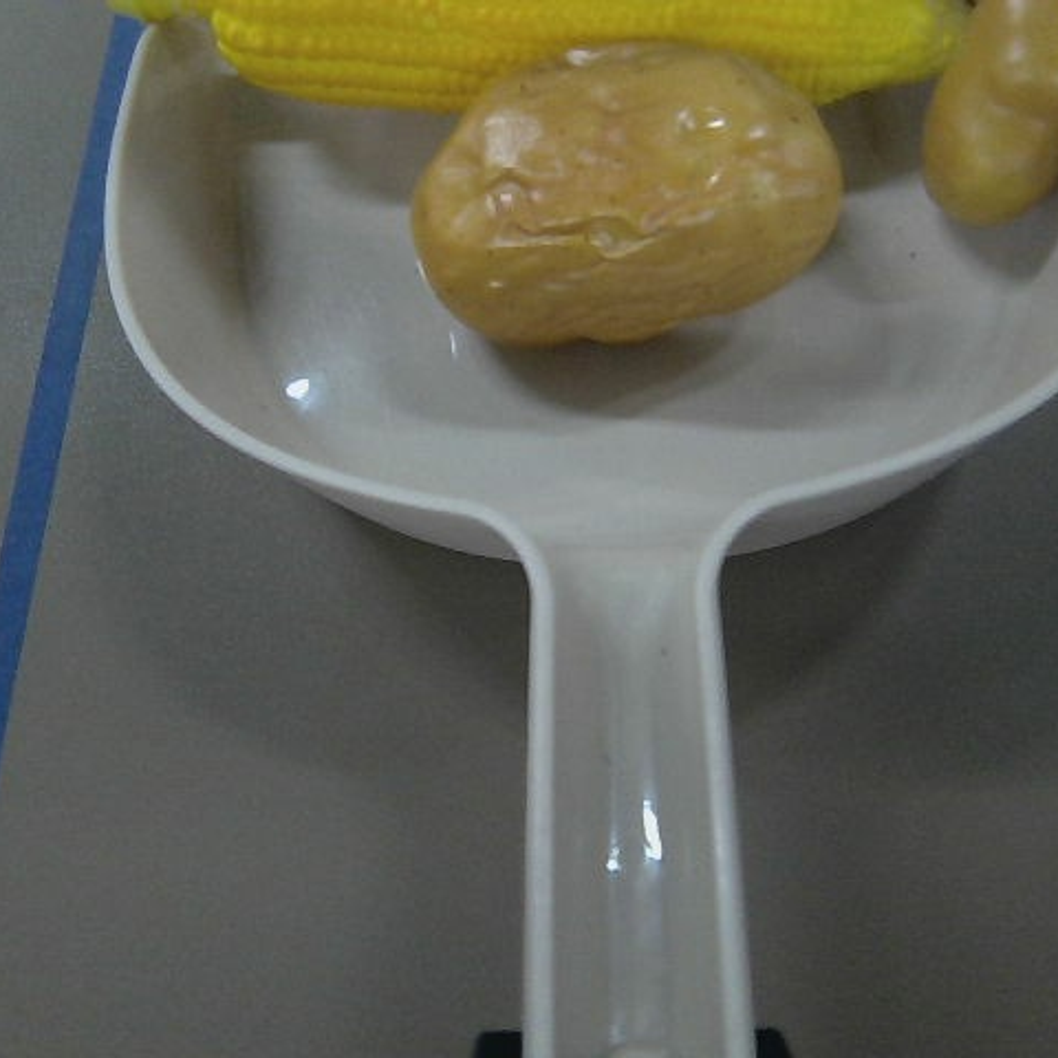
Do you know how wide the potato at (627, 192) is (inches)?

roughly 2.4 inches

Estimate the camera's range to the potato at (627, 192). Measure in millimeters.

roughly 203 millimeters

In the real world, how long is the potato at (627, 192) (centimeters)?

roughly 8.7 centimeters

